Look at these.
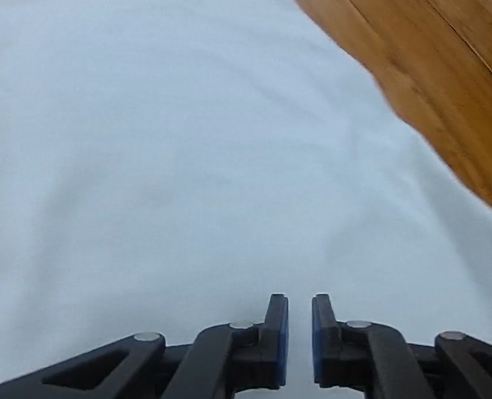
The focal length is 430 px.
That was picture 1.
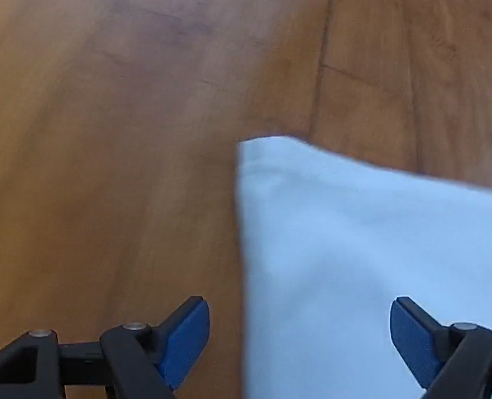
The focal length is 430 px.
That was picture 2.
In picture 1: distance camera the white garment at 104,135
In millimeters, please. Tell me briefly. Approximately 196 mm.
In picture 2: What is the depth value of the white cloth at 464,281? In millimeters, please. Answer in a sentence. That's 172 mm.
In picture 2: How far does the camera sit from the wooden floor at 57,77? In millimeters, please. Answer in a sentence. That's 183 mm.
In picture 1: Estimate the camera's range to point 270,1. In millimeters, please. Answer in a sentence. It's roughly 297 mm from the lens.
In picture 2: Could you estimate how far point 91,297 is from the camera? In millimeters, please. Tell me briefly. Depth: 140 mm.
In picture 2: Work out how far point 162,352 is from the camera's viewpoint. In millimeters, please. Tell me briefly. Maybe 101 mm.
